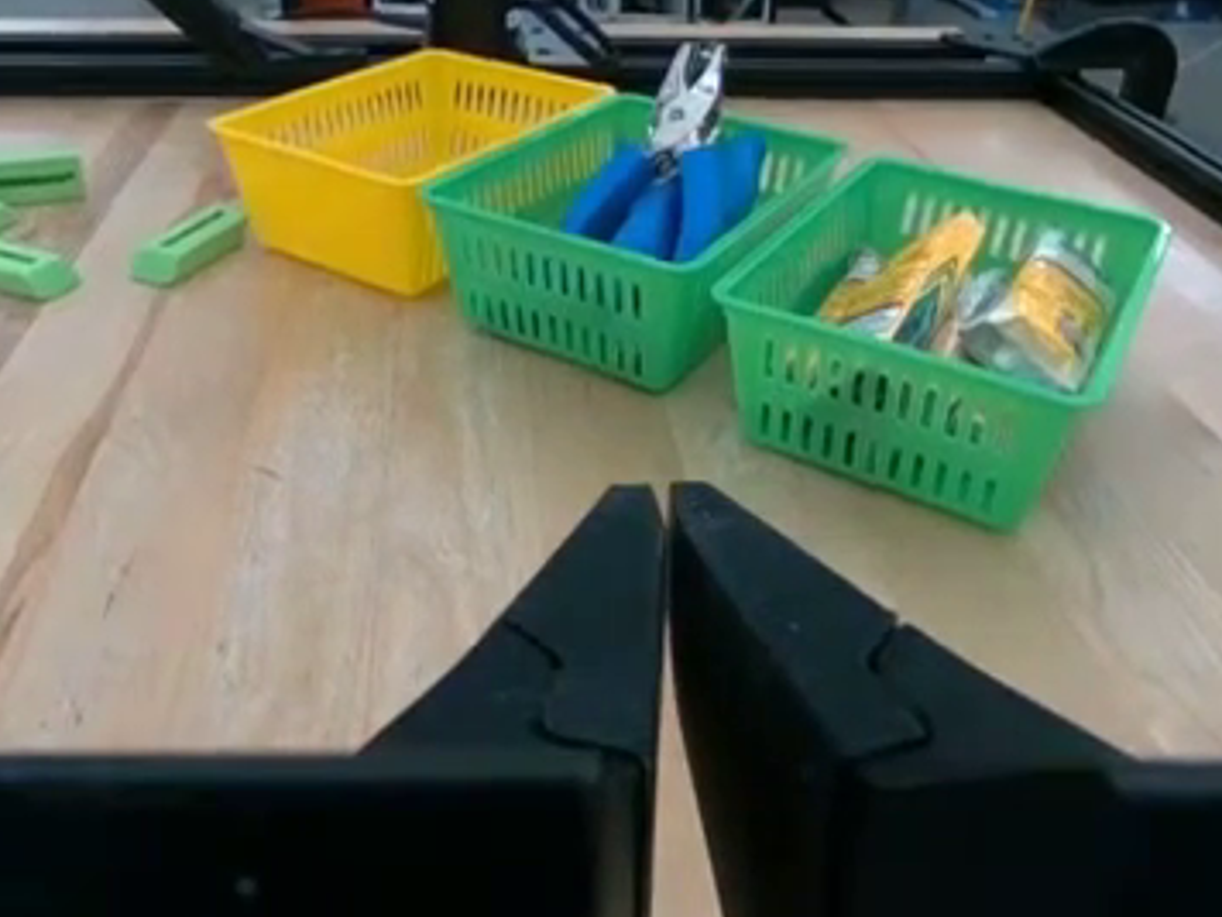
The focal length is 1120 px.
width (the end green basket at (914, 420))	12 centimeters
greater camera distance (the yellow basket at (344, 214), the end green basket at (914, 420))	The yellow basket
